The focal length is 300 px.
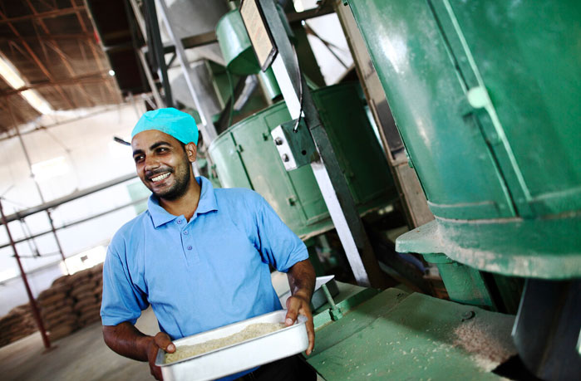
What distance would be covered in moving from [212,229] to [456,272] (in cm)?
112

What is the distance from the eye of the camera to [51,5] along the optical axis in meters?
9.62

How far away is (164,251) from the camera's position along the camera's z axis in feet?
4.67

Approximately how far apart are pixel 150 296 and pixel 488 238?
1.38m

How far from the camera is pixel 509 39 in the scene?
2.53 ft

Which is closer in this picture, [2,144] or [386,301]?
[386,301]

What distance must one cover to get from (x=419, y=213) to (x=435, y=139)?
7.65 feet

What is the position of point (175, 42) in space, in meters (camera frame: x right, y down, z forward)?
(-1.35, -1.74, 3.58)

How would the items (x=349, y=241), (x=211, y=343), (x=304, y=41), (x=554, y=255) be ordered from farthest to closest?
(x=304, y=41) → (x=349, y=241) → (x=211, y=343) → (x=554, y=255)

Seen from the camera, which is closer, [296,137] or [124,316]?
[124,316]

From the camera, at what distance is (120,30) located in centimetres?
583

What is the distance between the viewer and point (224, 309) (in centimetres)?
138

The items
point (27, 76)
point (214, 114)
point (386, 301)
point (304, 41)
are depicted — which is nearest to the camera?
point (386, 301)

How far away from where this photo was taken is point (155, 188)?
1.52 m

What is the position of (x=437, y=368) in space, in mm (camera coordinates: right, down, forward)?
(502, 607, 1038)

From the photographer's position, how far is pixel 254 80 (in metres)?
4.65

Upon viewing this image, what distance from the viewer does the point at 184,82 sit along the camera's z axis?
582 centimetres

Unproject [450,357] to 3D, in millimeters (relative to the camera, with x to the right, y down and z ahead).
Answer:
(560, 586, 1066)

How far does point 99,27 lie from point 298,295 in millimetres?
6434

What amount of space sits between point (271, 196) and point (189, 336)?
2275 millimetres

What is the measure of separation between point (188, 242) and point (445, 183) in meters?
1.12

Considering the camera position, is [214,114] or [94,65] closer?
[214,114]

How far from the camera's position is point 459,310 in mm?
1303
